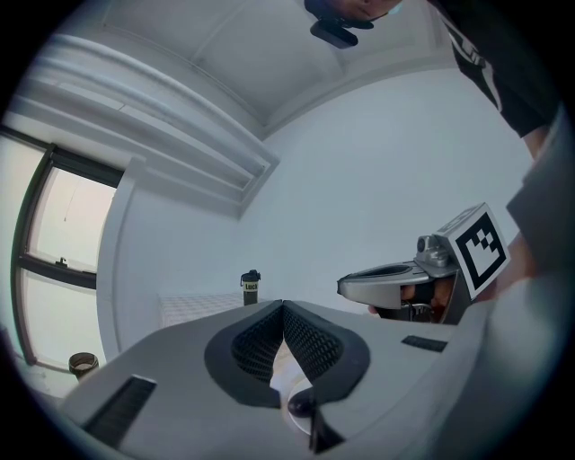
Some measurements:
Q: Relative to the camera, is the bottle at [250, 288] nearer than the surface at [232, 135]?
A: Yes.
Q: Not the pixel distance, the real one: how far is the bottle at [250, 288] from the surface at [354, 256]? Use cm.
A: approx 57.0cm
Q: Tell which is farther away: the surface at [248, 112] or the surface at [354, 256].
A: The more distant is the surface at [248, 112].
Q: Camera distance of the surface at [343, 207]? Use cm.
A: Estimated at 72.9cm.
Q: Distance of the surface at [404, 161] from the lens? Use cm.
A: Depth: 54.7cm.
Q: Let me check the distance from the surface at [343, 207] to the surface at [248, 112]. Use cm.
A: ~204.7cm
